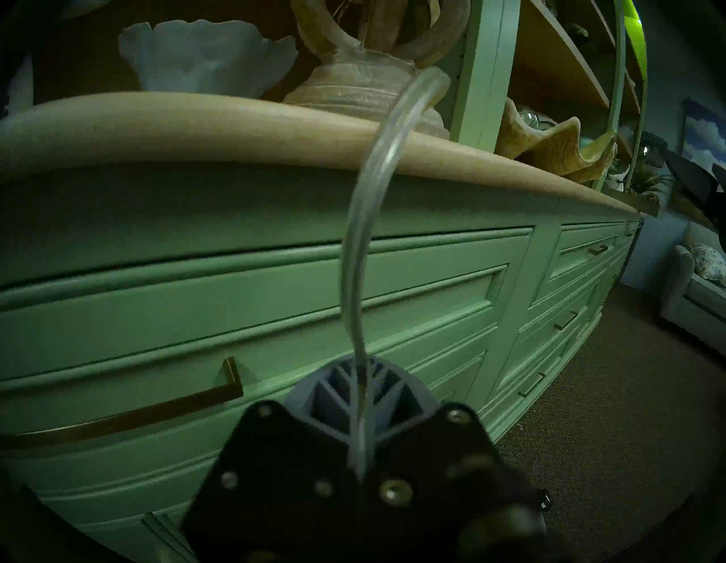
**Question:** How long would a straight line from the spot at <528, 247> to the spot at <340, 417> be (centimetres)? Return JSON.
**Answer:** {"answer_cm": 32.0}

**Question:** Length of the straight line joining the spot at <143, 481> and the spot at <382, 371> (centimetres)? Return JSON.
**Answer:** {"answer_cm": 17.0}

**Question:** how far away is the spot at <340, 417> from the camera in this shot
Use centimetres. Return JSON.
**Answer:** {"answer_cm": 8.0}

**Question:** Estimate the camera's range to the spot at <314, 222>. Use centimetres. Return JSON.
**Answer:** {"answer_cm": 13.1}

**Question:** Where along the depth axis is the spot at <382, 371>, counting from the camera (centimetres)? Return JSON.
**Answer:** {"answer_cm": 10.0}

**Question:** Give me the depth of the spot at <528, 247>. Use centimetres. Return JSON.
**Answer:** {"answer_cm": 31.2}

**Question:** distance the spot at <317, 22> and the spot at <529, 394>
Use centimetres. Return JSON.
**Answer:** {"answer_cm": 111.5}

